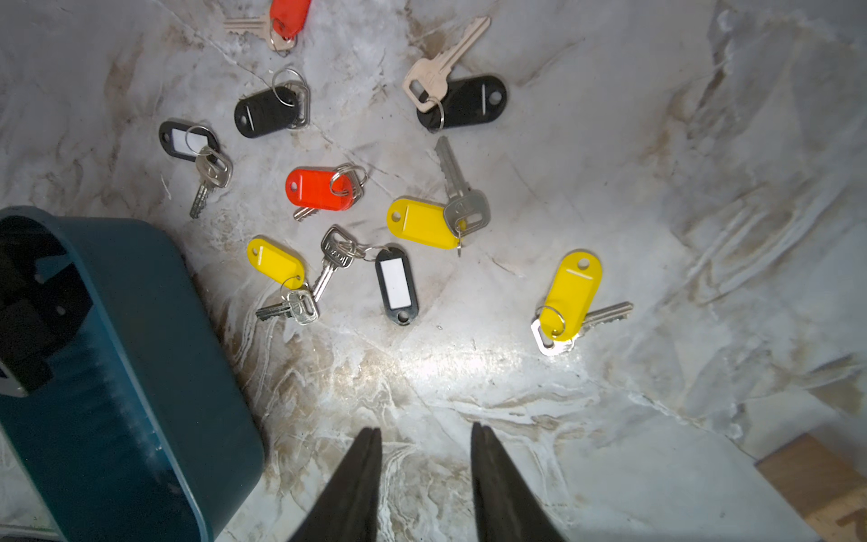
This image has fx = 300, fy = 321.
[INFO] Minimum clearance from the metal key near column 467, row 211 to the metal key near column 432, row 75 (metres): 0.014
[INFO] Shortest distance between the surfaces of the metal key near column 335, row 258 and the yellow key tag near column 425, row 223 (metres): 0.027
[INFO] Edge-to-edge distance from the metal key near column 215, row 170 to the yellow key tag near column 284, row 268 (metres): 0.039
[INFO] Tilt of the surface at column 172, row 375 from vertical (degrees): 12
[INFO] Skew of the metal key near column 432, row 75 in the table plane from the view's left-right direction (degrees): 39
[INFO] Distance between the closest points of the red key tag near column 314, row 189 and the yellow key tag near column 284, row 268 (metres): 0.032
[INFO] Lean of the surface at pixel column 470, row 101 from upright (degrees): 86
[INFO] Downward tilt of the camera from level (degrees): 72
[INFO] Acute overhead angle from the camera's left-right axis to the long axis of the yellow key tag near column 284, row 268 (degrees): 24
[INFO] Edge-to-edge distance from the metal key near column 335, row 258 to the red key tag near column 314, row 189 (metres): 0.010
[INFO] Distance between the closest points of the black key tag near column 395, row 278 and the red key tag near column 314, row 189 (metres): 0.033
